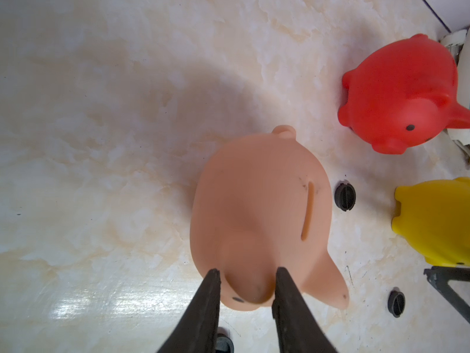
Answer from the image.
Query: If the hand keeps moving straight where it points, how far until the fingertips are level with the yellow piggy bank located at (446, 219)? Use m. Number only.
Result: 0.140
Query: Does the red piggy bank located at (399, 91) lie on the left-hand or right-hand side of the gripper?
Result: right
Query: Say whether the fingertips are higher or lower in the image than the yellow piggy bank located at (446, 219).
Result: lower
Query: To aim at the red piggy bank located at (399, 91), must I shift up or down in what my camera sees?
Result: up
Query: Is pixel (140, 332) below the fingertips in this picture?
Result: yes
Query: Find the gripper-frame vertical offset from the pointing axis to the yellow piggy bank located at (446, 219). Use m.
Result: down by 0.085
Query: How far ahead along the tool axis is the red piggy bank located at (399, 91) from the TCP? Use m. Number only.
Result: 0.146
